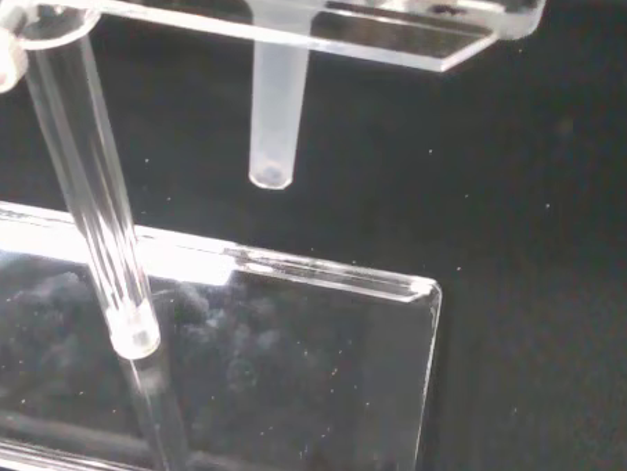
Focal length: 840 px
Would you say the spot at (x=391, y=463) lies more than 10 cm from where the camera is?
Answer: Yes
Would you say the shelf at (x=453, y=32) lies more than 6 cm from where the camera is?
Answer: Yes
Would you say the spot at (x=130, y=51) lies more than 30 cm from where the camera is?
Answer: Yes
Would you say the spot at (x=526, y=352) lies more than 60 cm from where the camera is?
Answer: No
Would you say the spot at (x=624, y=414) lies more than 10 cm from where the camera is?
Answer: Yes
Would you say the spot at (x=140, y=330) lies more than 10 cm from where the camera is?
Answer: Yes
